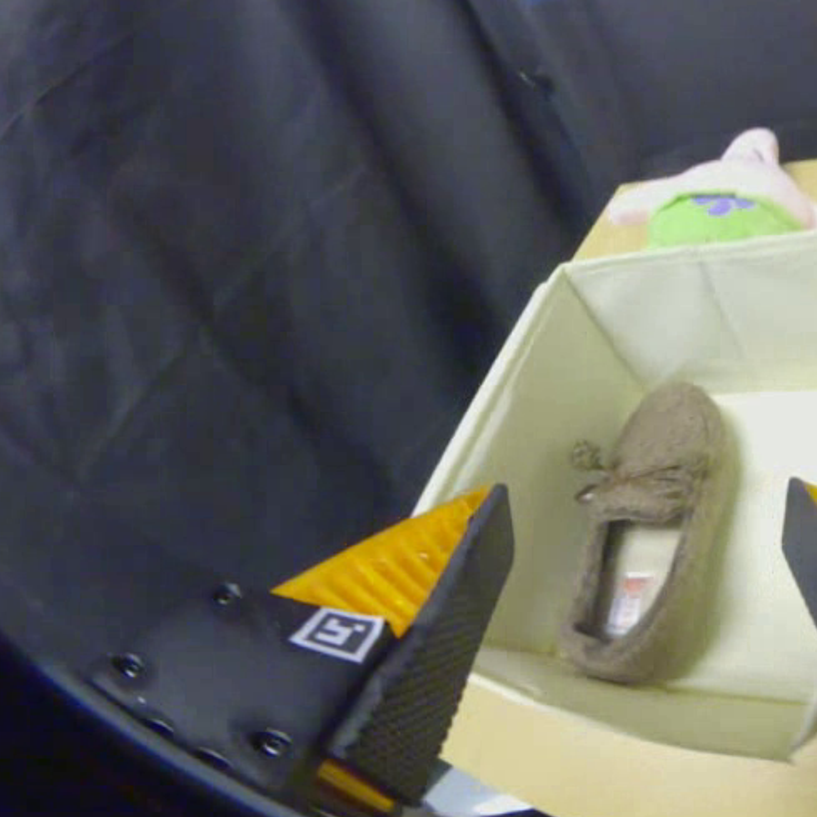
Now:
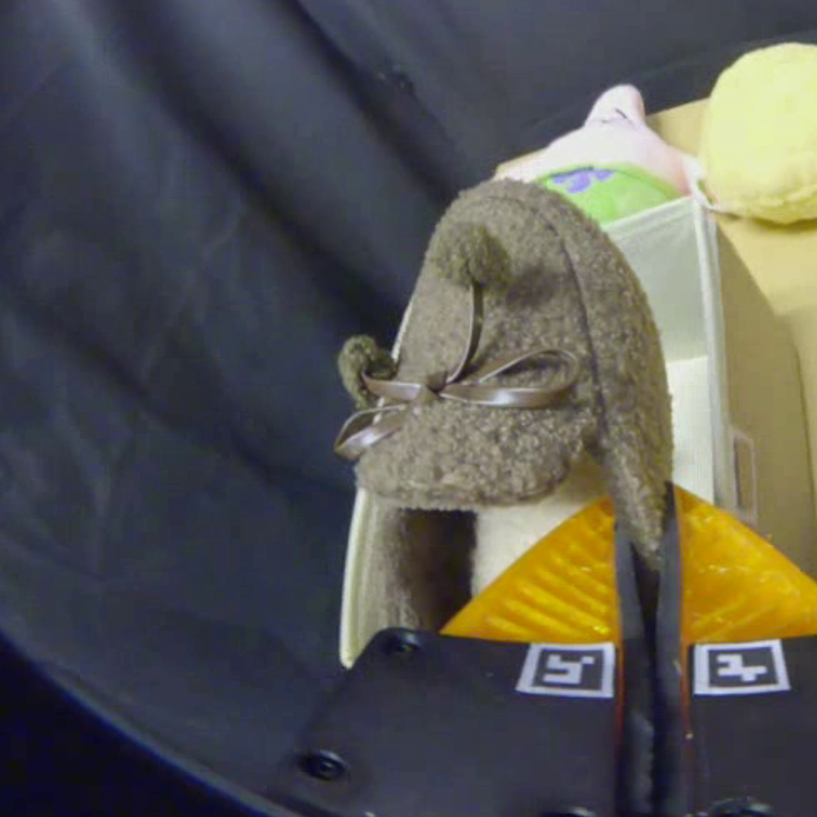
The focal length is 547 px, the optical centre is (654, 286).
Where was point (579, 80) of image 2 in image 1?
[714, 119]
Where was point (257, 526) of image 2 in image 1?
[278, 479]
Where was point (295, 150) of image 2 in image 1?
[425, 128]
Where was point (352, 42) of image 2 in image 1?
[504, 36]
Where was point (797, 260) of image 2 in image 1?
out of view
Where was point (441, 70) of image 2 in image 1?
[584, 82]
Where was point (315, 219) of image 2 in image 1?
[427, 198]
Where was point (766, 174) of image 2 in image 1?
out of view
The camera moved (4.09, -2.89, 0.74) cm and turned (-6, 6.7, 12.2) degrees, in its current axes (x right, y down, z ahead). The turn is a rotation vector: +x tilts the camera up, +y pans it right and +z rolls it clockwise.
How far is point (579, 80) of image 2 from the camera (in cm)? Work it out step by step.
Match in image 1: (714, 119)
Lens distortion: too large to triangulate
Depth ≈ 71.7 cm
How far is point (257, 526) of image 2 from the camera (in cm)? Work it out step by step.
Match in image 1: (278, 479)
Lens distortion: too large to triangulate
Depth ≈ 50.2 cm
